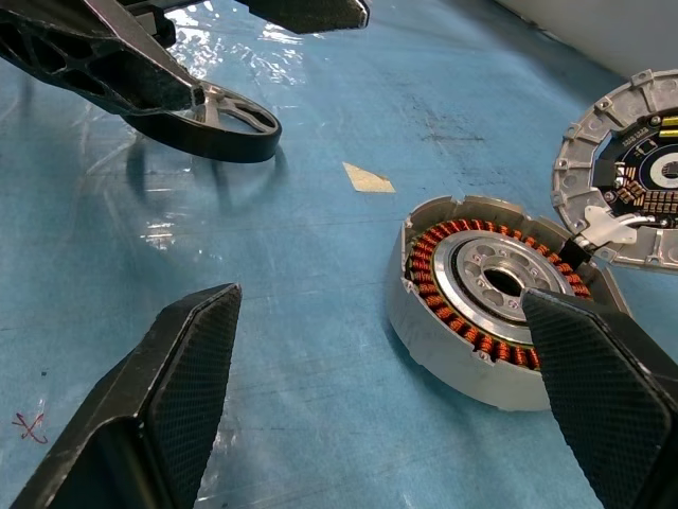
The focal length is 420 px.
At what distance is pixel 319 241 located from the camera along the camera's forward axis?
199mm

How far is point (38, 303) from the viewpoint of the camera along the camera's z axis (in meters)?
0.148

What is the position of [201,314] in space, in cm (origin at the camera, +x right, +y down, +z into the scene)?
(-2.5, 1.1, 8.0)

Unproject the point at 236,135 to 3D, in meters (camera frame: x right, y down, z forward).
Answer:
(-0.046, -0.058, 0.198)

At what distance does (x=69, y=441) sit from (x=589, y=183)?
209 mm

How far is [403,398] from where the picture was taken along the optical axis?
0.497ft

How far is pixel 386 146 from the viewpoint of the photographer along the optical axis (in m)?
0.276

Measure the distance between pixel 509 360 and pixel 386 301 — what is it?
0.051 m

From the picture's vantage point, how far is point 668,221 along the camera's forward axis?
168mm

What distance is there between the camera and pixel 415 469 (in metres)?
0.135

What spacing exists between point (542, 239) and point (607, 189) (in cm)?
3.5

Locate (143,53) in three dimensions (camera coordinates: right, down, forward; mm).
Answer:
(-41, -44, 89)

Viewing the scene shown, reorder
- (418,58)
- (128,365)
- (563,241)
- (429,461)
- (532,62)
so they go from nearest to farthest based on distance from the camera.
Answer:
(128,365) < (429,461) < (563,241) < (418,58) < (532,62)

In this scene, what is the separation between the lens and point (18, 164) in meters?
0.195

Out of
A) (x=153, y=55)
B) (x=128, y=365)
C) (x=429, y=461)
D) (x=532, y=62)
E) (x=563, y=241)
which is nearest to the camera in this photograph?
(x=128, y=365)

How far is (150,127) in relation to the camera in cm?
19.1

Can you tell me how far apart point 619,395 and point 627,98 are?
17.3 cm

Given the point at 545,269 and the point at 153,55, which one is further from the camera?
the point at 545,269

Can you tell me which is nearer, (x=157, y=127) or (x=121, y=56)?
(x=121, y=56)

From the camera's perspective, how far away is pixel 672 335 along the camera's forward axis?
0.673ft

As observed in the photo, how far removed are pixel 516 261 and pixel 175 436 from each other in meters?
0.149

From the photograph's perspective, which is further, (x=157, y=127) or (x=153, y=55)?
(x=157, y=127)

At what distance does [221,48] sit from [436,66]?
208 mm
